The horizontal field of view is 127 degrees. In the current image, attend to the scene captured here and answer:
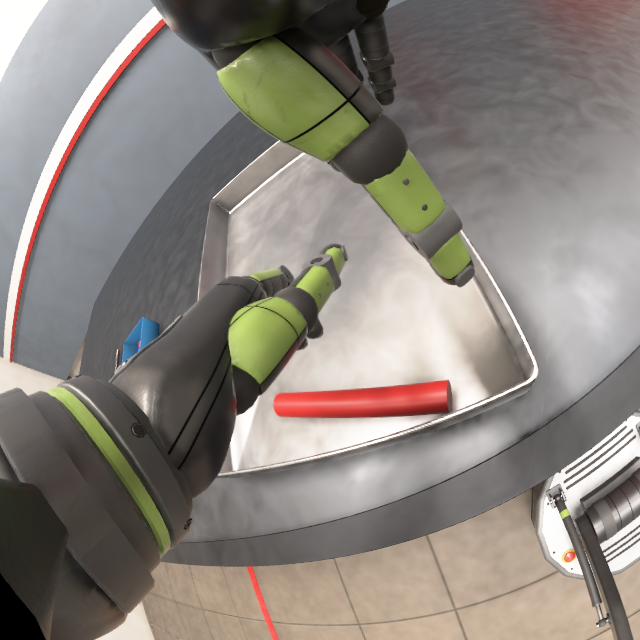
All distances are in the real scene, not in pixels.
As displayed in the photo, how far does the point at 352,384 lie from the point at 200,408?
0.23 meters

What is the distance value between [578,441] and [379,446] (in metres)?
0.17

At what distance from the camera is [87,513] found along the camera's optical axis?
3.2cm

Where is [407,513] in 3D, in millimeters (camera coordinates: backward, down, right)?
(-200, 164, 74)

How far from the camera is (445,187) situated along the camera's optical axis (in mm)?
305

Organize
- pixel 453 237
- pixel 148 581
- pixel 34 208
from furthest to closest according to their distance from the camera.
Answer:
pixel 34 208 → pixel 453 237 → pixel 148 581

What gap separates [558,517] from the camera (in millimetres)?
462

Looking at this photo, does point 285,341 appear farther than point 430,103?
No

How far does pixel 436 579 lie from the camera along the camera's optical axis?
733 millimetres

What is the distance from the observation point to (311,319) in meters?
0.12

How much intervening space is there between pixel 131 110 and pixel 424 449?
1.92 m

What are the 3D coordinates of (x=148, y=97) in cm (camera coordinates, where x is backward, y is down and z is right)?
(-106.1, -122.5, -94.5)

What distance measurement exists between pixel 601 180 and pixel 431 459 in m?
0.35

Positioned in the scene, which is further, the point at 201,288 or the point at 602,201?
the point at 201,288

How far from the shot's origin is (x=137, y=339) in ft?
2.17

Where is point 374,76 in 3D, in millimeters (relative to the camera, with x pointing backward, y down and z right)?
(-116, -131, 29)

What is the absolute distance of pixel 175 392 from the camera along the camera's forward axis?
0.231 feet

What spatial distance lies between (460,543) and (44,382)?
13.397 feet

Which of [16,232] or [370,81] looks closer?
[370,81]

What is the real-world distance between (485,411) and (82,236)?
2345 millimetres

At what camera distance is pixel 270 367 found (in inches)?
4.03

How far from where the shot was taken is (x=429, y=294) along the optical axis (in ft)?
0.89

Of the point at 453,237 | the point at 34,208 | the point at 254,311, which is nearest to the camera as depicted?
the point at 453,237
